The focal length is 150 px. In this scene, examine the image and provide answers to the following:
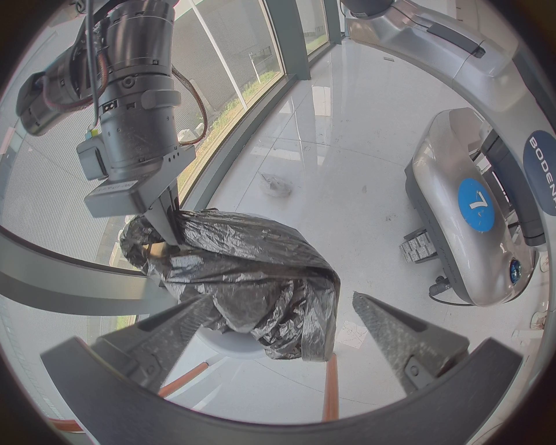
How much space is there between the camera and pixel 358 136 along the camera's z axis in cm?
52.2

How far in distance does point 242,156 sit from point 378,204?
57.1cm

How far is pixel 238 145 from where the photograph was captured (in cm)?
61.3

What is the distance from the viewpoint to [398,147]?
46.0 centimetres

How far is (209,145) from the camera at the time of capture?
58.2 cm

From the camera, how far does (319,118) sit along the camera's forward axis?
0.606 meters

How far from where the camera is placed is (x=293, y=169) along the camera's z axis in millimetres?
541

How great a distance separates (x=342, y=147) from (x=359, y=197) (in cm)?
22.4

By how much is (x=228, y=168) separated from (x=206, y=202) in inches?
6.82

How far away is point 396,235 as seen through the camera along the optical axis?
1.233ft

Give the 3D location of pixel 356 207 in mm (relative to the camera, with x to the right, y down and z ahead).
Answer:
(248, -48, 437)

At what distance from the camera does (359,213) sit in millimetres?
428

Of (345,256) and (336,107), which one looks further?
(336,107)

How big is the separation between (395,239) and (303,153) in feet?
1.461

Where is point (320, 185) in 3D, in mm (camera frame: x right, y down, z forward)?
(145, -126, 492)

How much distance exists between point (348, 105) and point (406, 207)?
1.916 feet

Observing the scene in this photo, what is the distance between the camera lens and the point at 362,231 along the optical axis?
1.344ft

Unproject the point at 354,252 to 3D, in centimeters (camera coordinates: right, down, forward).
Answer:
(22.0, 8.4, 39.7)

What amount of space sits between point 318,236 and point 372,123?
57.8cm

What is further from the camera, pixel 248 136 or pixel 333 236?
pixel 248 136

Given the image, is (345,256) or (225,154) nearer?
(345,256)
